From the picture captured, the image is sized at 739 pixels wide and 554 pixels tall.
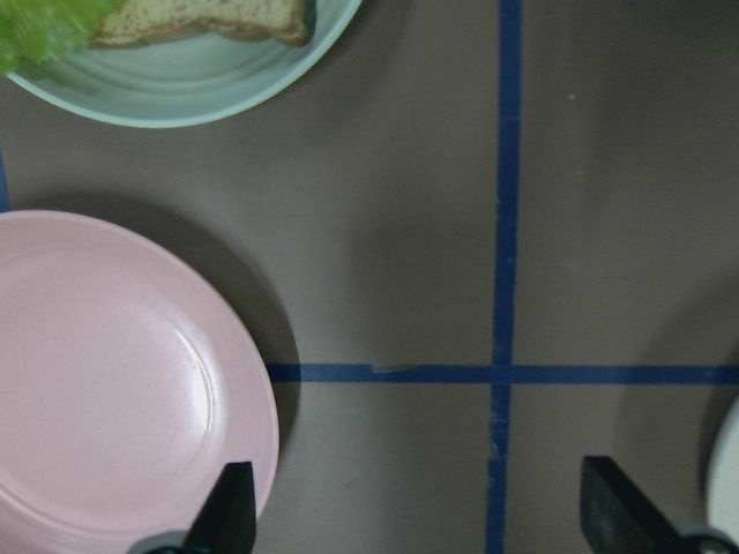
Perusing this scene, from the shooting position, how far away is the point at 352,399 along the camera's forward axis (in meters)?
0.28

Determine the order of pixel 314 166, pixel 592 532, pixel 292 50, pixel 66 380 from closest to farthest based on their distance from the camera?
pixel 592 532
pixel 292 50
pixel 314 166
pixel 66 380

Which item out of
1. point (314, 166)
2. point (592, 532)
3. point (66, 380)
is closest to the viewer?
point (592, 532)

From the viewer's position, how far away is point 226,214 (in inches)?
10.17

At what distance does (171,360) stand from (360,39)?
17.9cm

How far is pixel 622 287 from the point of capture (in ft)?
0.85

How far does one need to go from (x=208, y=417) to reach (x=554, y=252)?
0.19m

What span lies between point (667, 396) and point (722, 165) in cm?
11.5

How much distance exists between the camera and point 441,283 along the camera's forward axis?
10.35 inches

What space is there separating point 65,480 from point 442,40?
0.30 meters

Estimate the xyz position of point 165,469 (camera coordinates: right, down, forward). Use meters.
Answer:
(-0.115, 0.104, 0.289)

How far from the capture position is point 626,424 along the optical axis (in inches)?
10.90

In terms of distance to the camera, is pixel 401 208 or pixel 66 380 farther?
pixel 66 380

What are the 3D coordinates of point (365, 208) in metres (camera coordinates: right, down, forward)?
(-0.007, -0.032, 0.254)

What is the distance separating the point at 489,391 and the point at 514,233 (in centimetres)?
8.3

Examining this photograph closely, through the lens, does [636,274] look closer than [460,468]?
Yes

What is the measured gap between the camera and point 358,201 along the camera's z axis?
9.98 inches

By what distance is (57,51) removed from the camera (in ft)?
0.72

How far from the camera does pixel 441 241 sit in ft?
0.84

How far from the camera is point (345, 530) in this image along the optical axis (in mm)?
302

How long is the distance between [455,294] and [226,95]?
138mm

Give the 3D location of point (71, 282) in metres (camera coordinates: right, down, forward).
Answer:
(-0.150, 0.003, 0.263)

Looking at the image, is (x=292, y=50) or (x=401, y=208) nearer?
(x=292, y=50)
